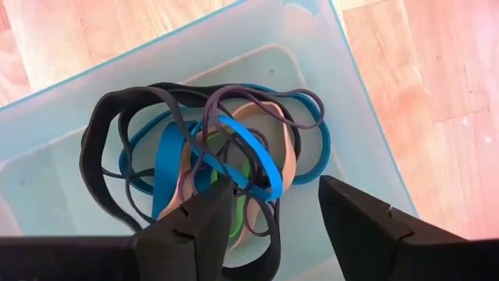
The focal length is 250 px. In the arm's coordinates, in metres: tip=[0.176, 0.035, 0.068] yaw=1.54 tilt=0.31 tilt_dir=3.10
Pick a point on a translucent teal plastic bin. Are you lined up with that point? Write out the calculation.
Translucent teal plastic bin: pixel (269, 43)
Spot straight below the gripper: (271, 173)
Gap right in the picture ≈ 0.001 m
Gap up in the picture ≈ 0.088 m
Picture right, in the arm's axes = (cos(yaw), sin(yaw)) = (cos(1.54), sin(1.54)) = (0.031, 1.000)
Picture up, in the arm's axes = (-sin(yaw), cos(yaw)) = (-1.000, 0.031)
Move = gap right × picture right + gap up × picture up = 0.001 × (0.031, 1.000) + 0.088 × (-1.000, 0.031) = (-0.088, 0.004) m
Target = tip + move = (0.176, 0.035) + (-0.088, 0.004) = (0.088, 0.039) m
Distance to move = √((-0.088)² + 0.004²) = 0.088 m
Lined up (within 0.02 m)? 0.088 ≥ 0.02, so no
